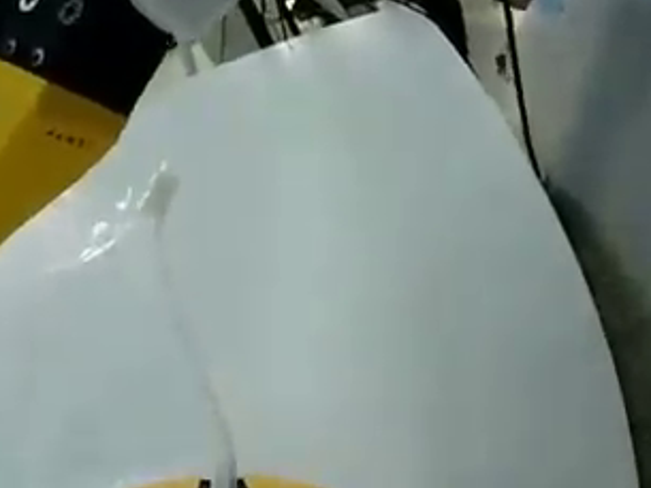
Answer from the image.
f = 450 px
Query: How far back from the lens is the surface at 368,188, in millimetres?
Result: Approximately 361 mm.
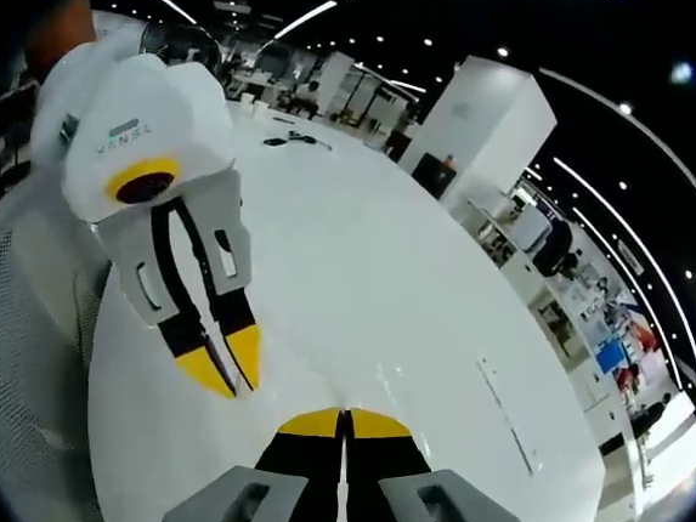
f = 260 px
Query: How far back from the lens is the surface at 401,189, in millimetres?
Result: Approximately 1043 mm.
